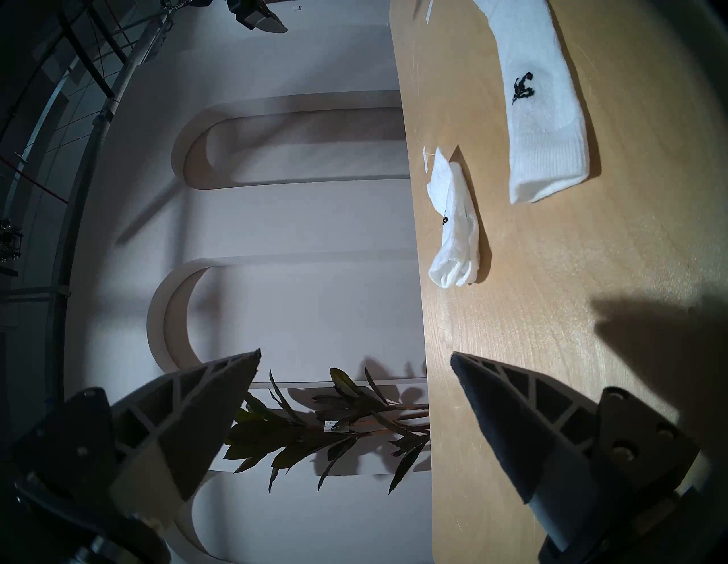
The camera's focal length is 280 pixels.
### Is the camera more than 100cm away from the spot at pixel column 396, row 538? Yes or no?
Yes

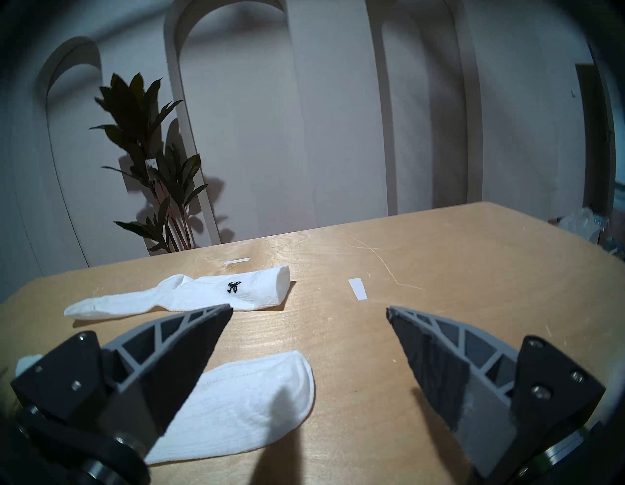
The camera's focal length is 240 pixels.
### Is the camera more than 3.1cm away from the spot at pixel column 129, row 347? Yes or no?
Yes

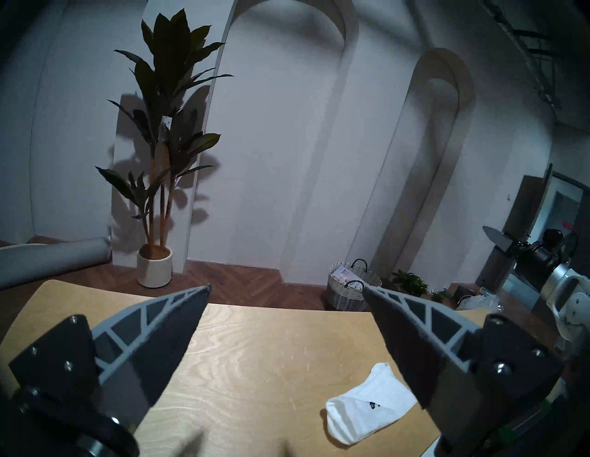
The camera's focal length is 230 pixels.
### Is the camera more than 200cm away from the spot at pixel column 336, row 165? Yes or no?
No

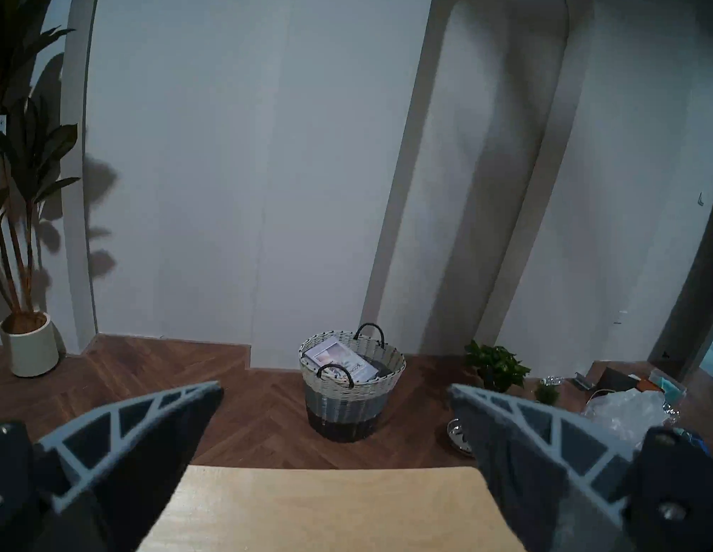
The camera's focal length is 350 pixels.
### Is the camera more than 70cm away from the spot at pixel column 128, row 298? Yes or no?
Yes

